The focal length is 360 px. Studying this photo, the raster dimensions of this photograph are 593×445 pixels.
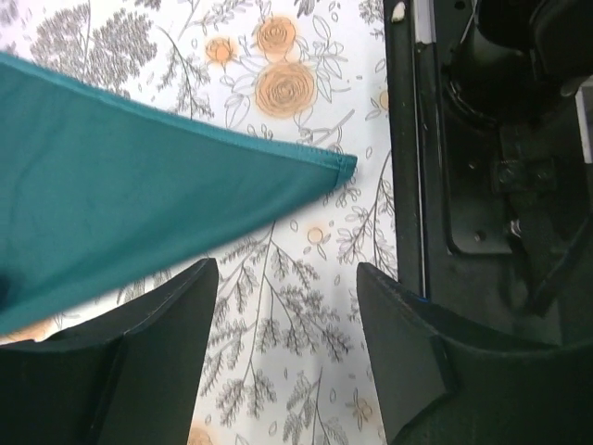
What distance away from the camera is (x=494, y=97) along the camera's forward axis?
18.2 cm

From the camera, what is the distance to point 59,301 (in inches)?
8.81

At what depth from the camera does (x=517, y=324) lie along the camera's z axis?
0.183 m

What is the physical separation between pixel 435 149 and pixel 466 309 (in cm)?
9.0

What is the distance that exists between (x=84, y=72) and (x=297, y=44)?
15.6cm

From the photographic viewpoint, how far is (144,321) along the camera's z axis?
0.278 ft

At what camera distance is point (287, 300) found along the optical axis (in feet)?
0.673

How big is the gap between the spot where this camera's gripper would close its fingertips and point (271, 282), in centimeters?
6.2

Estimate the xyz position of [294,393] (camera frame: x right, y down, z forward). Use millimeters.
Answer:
(3, 90, 195)

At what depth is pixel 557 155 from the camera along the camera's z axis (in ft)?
0.627

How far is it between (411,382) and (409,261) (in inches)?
4.79

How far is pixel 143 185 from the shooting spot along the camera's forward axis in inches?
9.19

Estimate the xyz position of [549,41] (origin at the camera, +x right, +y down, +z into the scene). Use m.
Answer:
(0.080, -0.057, 0.111)

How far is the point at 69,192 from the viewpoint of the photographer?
242mm

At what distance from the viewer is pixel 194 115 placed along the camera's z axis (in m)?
0.239

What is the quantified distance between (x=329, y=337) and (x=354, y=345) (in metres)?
0.014

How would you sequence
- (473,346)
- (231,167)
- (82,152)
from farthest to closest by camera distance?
(82,152) → (231,167) → (473,346)

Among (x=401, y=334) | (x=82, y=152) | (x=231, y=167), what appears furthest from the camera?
(x=82, y=152)

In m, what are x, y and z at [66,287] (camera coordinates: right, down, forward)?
(-0.139, 0.039, 0.224)

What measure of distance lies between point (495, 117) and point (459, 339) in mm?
166

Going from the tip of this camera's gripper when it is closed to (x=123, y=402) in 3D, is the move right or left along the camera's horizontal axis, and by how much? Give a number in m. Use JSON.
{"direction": "left", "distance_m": 0.030}

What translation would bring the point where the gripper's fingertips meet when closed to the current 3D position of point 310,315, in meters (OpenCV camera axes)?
(0.013, 0.032, 0.052)

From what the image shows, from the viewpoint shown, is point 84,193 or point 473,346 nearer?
point 473,346

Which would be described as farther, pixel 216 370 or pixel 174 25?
pixel 174 25

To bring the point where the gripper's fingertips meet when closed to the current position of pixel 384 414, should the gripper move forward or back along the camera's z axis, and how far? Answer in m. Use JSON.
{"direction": "back", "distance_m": 0.040}

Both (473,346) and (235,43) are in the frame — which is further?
(235,43)

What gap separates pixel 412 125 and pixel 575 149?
0.085 m
